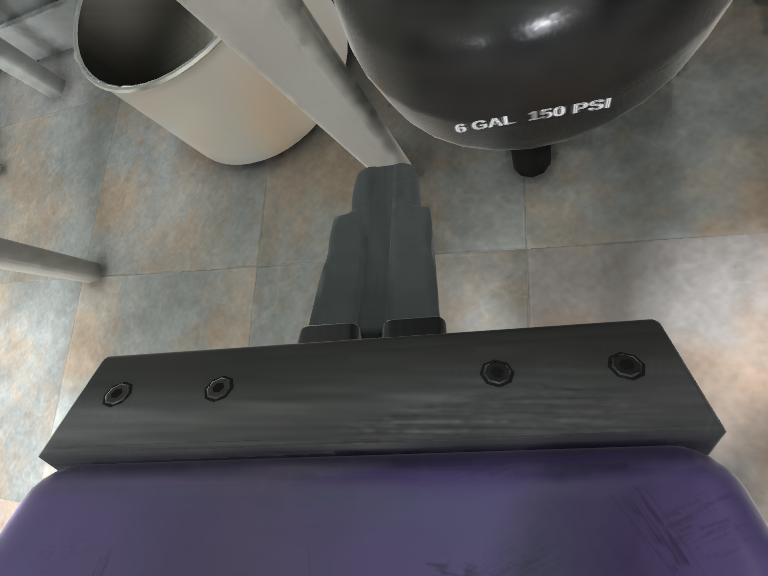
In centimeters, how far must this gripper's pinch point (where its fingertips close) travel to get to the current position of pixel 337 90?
17.1

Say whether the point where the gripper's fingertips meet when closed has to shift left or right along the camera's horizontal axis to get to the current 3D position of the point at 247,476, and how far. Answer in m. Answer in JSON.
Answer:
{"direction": "left", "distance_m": 0.020}

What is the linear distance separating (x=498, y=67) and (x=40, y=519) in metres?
0.28

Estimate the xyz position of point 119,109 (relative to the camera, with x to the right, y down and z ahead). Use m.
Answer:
(-0.422, -0.285, 0.672)

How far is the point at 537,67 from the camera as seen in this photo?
247mm

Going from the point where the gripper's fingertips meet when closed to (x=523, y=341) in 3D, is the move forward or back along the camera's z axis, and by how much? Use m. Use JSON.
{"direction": "back", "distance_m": 0.085}

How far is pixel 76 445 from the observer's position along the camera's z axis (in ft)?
0.21

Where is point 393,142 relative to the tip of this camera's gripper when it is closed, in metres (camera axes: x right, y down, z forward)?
(0.006, -0.102, 0.235)

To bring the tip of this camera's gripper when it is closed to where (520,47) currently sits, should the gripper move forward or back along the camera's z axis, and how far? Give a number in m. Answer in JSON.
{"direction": "forward", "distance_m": 0.088}

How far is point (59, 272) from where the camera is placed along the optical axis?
0.55m

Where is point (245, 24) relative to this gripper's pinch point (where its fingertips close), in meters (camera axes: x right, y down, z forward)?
(-0.075, -0.107, 0.070)

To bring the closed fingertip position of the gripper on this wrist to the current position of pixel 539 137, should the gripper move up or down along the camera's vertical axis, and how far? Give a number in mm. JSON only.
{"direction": "up", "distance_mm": 81}

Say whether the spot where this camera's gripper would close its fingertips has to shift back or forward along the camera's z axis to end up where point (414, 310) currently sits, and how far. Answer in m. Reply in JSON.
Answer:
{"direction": "back", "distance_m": 0.063}

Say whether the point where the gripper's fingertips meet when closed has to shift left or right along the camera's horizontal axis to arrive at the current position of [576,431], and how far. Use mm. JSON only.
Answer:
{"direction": "right", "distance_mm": 22}

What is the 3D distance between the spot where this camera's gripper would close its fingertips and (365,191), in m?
0.02

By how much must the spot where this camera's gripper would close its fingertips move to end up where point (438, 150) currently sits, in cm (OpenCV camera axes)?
(5.6, -11.7, 30.2)

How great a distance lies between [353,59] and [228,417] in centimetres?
55.1

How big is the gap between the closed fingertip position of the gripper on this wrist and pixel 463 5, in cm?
16.0

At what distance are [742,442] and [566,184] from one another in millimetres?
246

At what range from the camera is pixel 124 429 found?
0.210 ft
